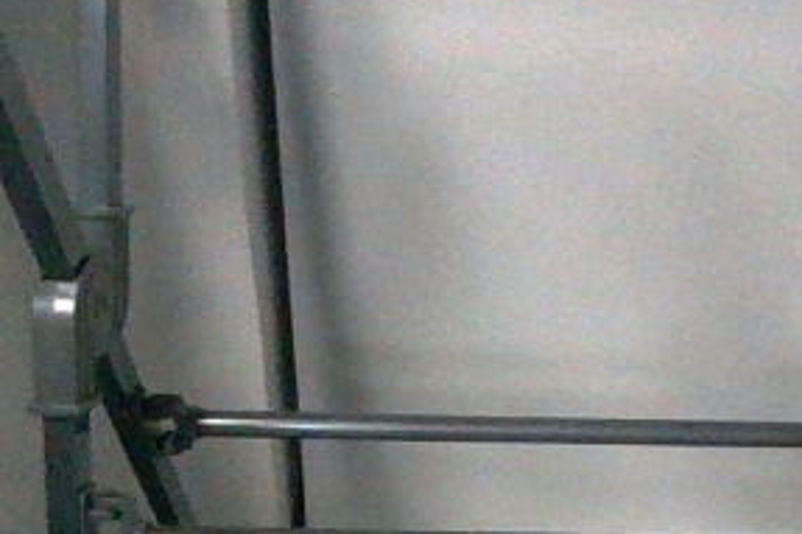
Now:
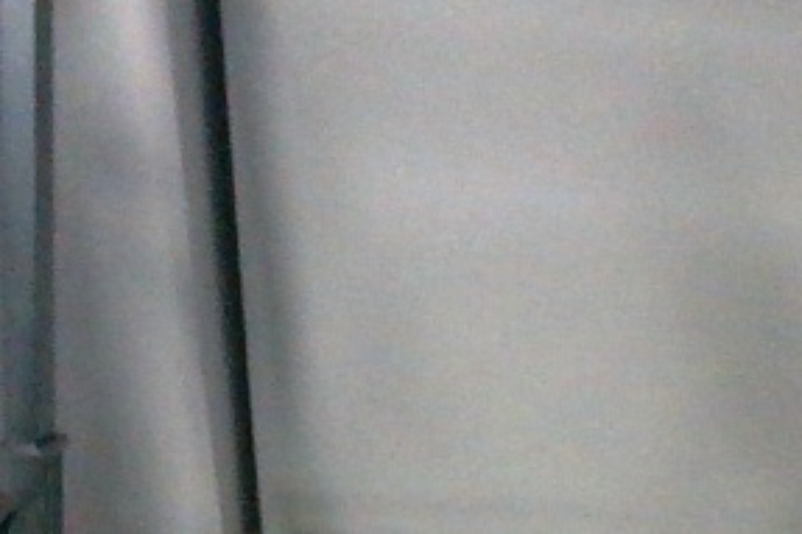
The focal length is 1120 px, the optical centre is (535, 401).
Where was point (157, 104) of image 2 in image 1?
out of view
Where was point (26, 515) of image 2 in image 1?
[99, 266]
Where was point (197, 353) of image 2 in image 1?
[238, 184]
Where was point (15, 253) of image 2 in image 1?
[86, 24]
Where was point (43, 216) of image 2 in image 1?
out of view
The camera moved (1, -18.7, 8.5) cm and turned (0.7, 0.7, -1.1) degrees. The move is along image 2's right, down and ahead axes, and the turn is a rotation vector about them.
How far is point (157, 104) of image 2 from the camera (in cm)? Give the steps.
Match in image 1: out of view, so can't triangulate
Depth: about 100.8 cm
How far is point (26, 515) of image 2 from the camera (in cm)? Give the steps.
Match in image 1: (99, 266)
Lens distortion: small
Corrected for the turn = (99, 266) rotated by (-0.7, -0.7, 1.1) degrees = (86, 271)
Disparity in y = 271 - 515 = -244 px
Pixels from centre = 271 - 401 = -130 px
Depth = (focal length * move down - pixels from centre * move ahead) / disparity = (1120 * (-18.7) - (-130) * 8.5) / (-244) = (-20944 - (-1105)) / (-244) = -19839 / (-244) = 81.3 cm
